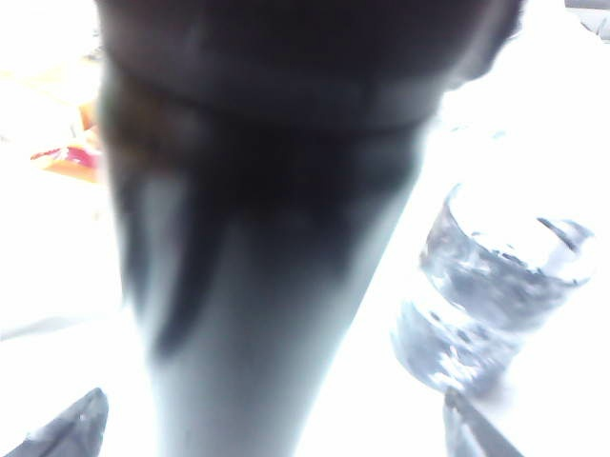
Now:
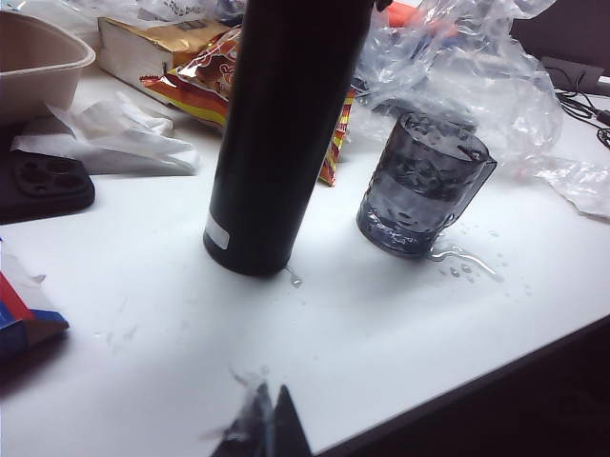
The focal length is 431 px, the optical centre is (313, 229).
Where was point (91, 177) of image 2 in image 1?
out of view
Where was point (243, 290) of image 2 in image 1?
out of view
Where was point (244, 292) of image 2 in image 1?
out of view
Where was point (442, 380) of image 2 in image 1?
out of view
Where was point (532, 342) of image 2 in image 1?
out of view
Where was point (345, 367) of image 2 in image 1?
out of view
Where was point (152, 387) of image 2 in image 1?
out of view
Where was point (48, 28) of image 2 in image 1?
out of view
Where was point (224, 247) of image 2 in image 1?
out of view
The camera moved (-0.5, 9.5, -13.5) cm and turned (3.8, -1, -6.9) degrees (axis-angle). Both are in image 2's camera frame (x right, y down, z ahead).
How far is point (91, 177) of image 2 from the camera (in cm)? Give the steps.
Match in image 1: out of view, so can't triangulate
Depth by eye: about 32.8 cm
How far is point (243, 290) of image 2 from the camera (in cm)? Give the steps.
Match in image 1: out of view, so can't triangulate
Depth by eye: about 28.5 cm
